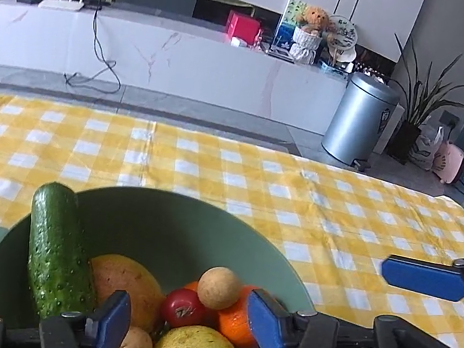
- Width of the small red fruit @ column 182, row 309 please. Roughly is fine.
- 27 millimeters
- Judging from the image, how far is the large orange @ column 232, row 320 from the green bowl @ column 180, row 237? Roughly is fine.
- 83 millimeters
- Out of the large orange @ column 232, row 320 and the green bowl @ column 180, row 237, which is closer in?
- the large orange
